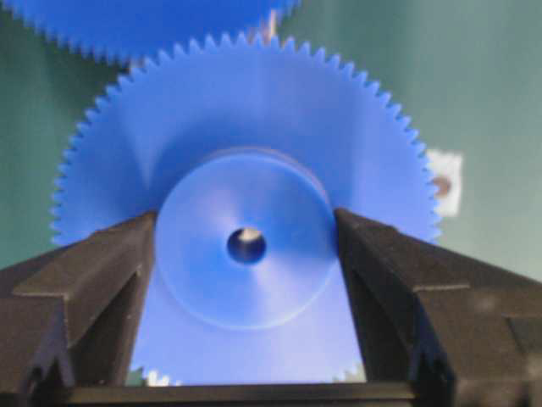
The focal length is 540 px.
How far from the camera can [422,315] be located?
3.53 inches

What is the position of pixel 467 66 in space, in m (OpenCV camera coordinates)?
(0.095, -0.062, 0.249)

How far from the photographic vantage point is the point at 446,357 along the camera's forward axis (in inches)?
3.00

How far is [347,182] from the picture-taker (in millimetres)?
162

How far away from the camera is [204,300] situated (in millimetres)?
154

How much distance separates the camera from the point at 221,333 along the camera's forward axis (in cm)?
16.5

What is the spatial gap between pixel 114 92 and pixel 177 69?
20 millimetres

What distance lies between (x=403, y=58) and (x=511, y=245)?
0.115 metres

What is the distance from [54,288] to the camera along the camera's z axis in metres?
0.098

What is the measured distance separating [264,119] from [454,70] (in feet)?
0.442

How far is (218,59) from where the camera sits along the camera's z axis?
149 mm

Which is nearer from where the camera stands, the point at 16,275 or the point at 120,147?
the point at 16,275

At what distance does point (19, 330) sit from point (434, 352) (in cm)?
6.5

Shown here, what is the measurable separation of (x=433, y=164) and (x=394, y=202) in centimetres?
11.1

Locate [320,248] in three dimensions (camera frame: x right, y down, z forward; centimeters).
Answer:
(1.6, 1.3, 14.9)

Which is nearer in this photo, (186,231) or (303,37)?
(186,231)

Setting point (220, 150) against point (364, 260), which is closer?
point (364, 260)

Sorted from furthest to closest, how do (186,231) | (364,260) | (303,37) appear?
(303,37) > (186,231) > (364,260)

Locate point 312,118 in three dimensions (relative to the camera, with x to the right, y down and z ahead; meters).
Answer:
(0.015, -0.024, 0.156)

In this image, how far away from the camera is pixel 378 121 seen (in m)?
0.157

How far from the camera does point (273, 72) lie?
151 millimetres

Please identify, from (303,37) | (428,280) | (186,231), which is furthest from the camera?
(303,37)
